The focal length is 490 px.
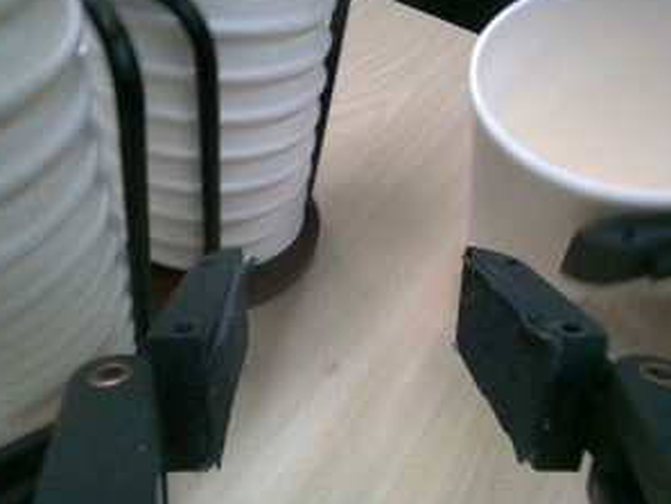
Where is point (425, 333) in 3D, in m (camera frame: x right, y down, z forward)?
(0.040, 0.036, 0.221)

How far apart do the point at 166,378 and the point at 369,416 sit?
0.130 metres

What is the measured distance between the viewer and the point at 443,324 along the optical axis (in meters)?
0.226

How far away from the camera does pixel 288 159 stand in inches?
7.05

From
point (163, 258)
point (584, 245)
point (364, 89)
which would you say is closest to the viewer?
point (584, 245)

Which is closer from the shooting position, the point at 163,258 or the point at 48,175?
the point at 48,175

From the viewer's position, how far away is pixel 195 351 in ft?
0.237

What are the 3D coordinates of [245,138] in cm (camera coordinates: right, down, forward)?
(-3.0, -3.7, 16.0)

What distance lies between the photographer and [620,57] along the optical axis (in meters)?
0.191

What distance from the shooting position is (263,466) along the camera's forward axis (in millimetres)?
169

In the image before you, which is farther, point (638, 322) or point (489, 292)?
point (638, 322)

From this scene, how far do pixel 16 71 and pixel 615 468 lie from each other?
0.110 metres

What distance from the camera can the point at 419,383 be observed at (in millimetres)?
203

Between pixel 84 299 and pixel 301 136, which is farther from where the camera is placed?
pixel 301 136

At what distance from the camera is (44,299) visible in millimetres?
109

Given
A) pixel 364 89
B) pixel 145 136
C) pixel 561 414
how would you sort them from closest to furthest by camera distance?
pixel 561 414, pixel 145 136, pixel 364 89

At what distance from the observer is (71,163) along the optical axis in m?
0.101

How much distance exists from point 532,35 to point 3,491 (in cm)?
20.2

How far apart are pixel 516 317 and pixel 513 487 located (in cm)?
13.1

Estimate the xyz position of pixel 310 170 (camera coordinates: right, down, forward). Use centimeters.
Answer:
(-1.1, -3.5, 20.9)

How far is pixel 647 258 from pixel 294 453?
127mm

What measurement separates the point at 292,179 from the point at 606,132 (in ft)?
0.420

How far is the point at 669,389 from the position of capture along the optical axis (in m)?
0.064
